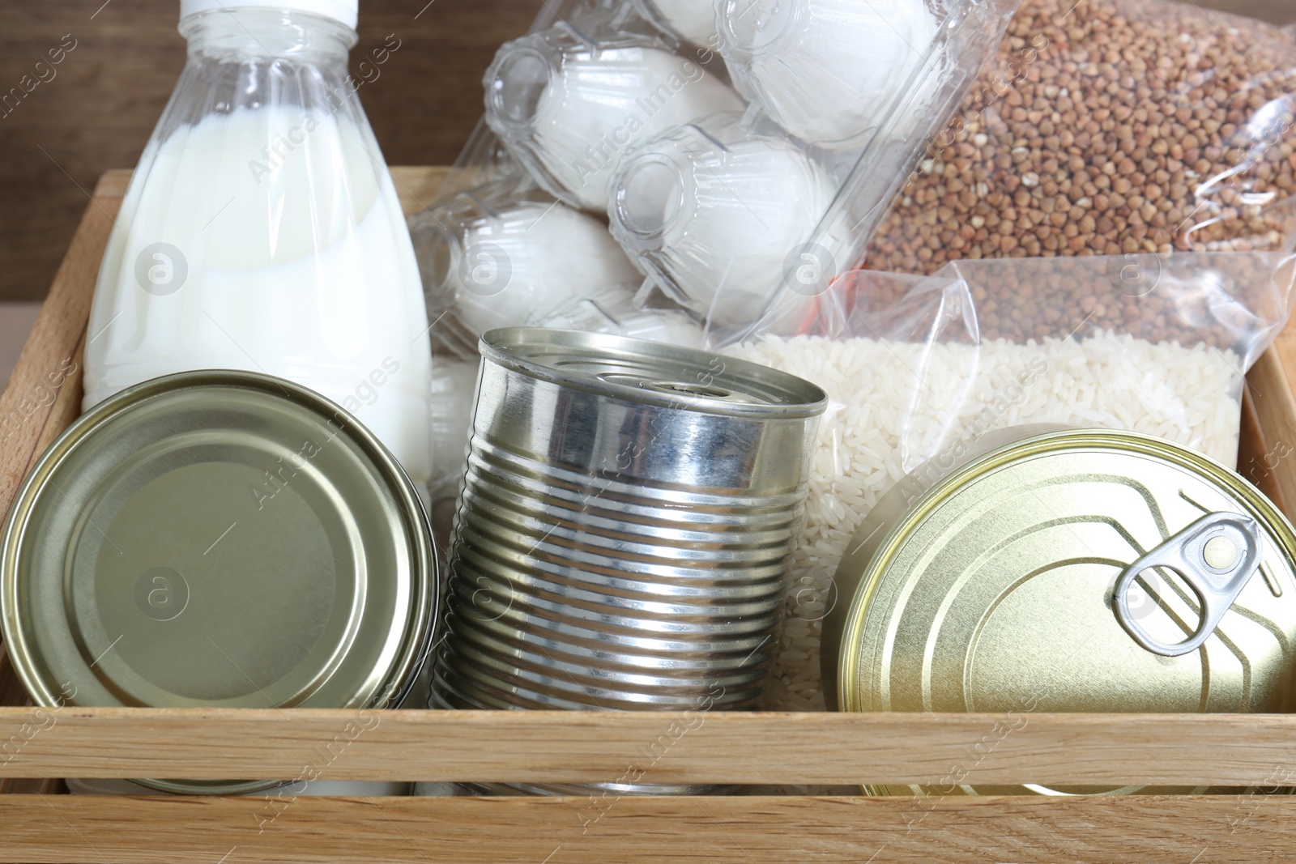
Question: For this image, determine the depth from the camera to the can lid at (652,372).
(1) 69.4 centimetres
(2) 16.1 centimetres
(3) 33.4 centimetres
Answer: 3

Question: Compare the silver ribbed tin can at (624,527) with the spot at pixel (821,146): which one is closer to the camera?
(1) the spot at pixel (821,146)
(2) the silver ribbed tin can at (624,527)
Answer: 2

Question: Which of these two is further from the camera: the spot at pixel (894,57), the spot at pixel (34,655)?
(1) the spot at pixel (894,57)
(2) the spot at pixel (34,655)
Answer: 1

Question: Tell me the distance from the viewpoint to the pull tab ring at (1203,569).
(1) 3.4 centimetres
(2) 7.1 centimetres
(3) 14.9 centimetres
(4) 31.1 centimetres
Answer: 4

